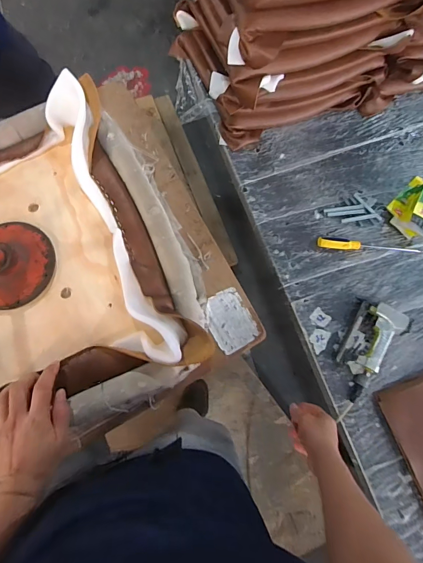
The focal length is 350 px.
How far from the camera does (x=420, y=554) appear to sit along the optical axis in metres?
0.864

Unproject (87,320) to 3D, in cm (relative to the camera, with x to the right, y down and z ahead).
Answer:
(-20.5, 5.9, 58.6)

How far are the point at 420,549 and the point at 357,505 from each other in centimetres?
46.7

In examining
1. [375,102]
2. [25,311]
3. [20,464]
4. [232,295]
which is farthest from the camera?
[375,102]

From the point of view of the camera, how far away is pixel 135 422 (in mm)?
1220

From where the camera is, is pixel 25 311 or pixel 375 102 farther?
pixel 375 102

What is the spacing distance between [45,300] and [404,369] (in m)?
0.855

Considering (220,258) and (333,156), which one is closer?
(220,258)

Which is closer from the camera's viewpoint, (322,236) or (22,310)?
(22,310)

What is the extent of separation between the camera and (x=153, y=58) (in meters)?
1.933

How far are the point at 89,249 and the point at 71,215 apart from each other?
7.3cm

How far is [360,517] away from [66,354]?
477mm

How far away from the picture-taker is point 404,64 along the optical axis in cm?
94.4

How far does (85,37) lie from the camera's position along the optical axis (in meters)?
1.938

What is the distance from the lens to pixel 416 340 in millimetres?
941

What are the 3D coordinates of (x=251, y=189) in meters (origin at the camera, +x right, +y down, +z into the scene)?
(0.114, -0.273, 1.000)

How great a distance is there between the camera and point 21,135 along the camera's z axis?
627 millimetres

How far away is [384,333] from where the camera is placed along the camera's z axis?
2.975ft

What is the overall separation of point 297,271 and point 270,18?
608 mm

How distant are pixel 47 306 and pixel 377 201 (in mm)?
901

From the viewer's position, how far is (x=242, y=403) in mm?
1359

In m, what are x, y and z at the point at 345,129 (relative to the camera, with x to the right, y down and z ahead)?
(0.414, -0.478, 1.041)

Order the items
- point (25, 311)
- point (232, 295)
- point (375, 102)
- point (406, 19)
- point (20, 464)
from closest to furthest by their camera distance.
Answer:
point (20, 464) → point (25, 311) → point (232, 295) → point (406, 19) → point (375, 102)
